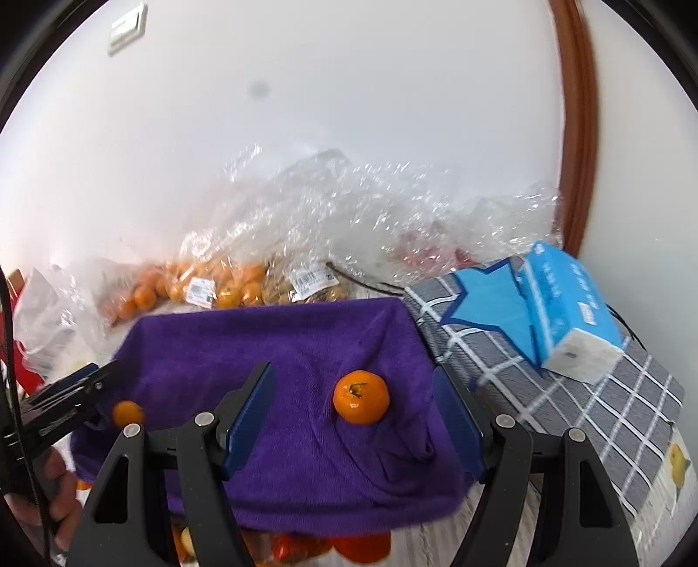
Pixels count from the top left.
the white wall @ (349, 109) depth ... 0.314 m
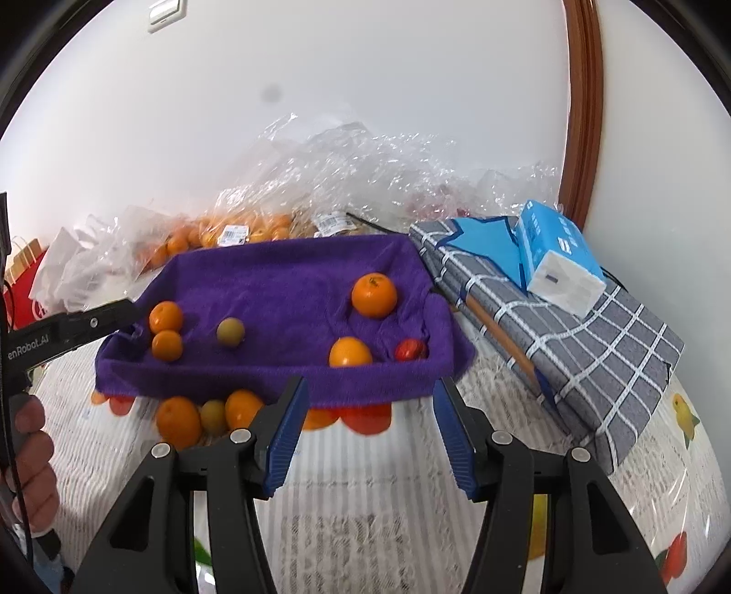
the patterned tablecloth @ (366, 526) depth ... 0.133 m
